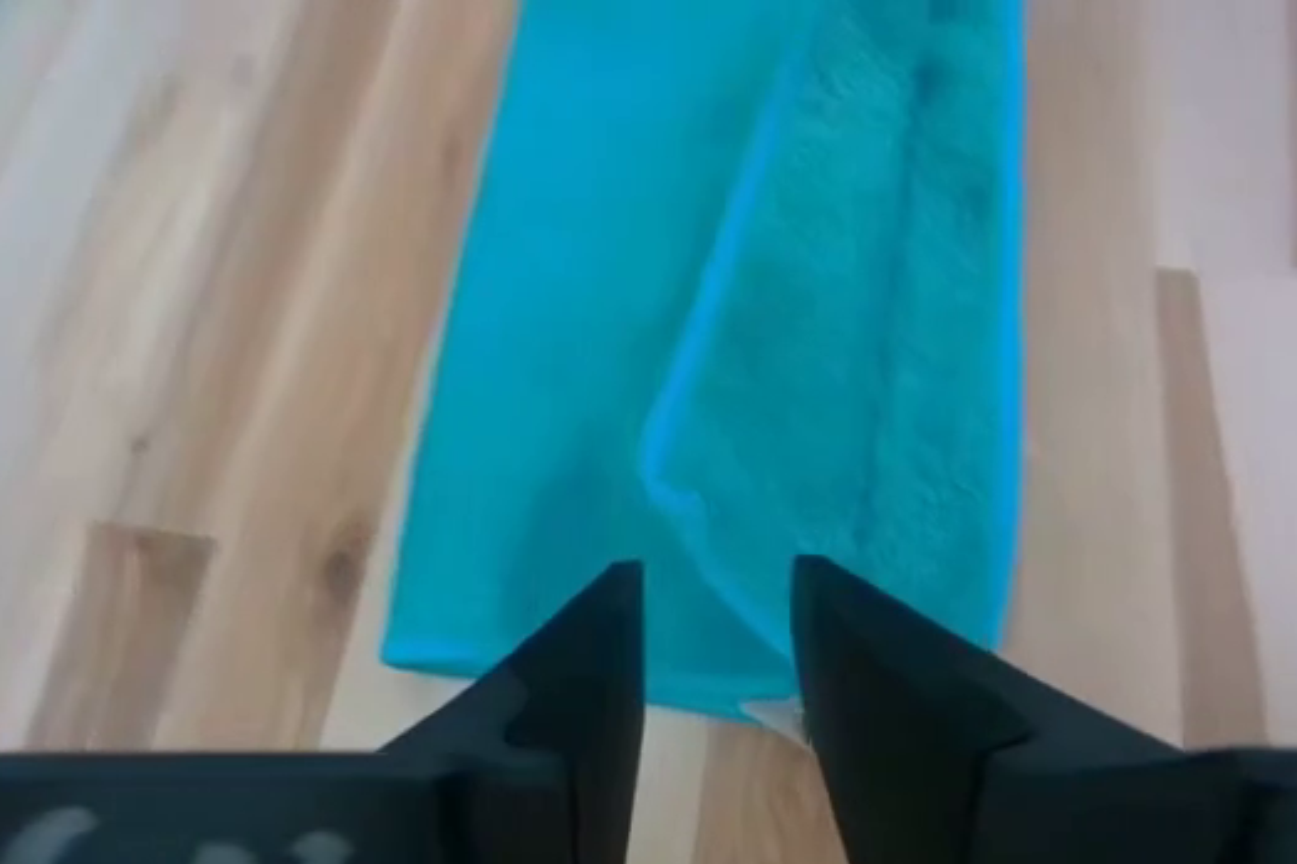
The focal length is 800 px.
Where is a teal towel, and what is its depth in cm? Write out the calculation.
Pixel: (726, 399)
Edge pixels: (441, 356), (1015, 359)
Size in the image = sqrt((1015 - 441)**2 + (359 - 356)**2) = 574 px
Physical size ~ 14.1 cm
Depth = focal length * physical size / size in the image = 800 * 14.1 / 574 = 19.7 cm
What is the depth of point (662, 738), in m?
0.17
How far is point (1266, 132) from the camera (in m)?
0.19
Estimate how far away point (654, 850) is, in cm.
16.2
